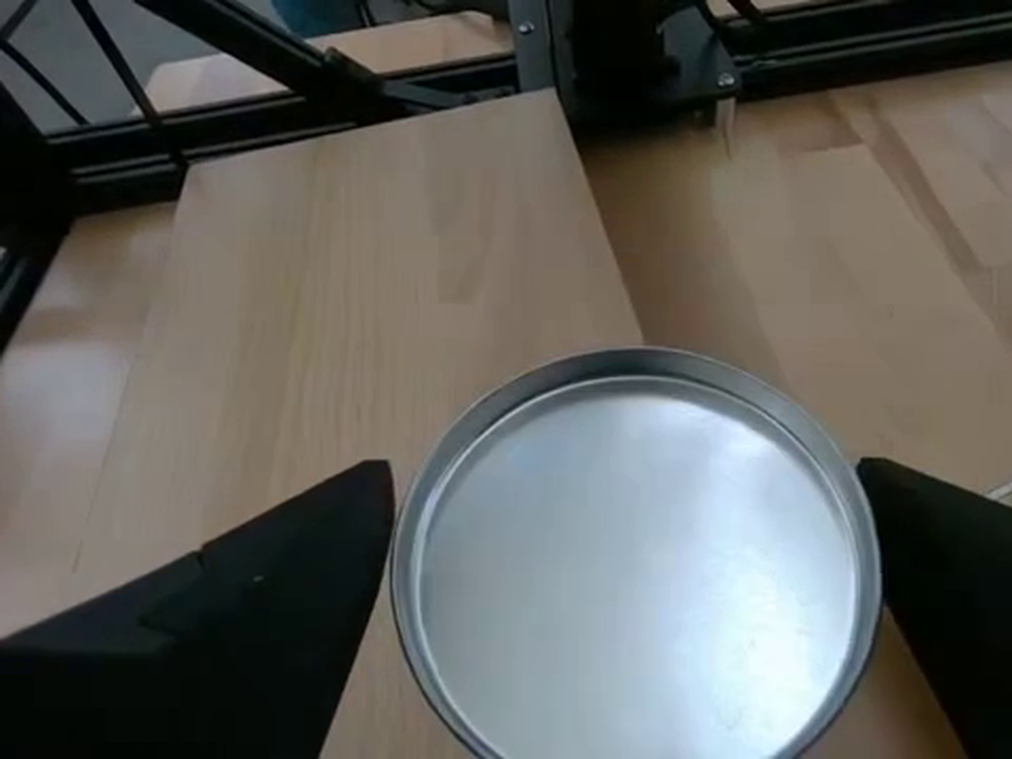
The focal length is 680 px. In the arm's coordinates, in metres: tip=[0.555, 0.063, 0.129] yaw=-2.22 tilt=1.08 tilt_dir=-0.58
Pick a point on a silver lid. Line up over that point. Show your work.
Silver lid: at (637, 551)
Where the gripper would land: (640, 491)
Offset right in the image ≈ -0.001 m
Offset up in the image ≈ -0.016 m
Image right, in the arm's axes = (cos(yaw), sin(yaw)) = (cos(-2.22), sin(-2.22)) = (-0.605, -0.797)
Image up, in the arm's axes = (-sin(yaw), cos(yaw)) = (0.797, -0.605)
Move = offset right × image right + offset up × image up = -0.001 × (-0.605, -0.797) + (-0.016) × (0.797, -0.605) = (-0.012, 0.010) m
Target = tip + move = (0.555, 0.063) + (-0.012, 0.010) = (0.543, 0.073) m
Distance to move = √((-0.012)² + 0.010²) = 0.016 m
Lined up to begin with (within 0.02 m)? 0.016 < 0.02, so yes
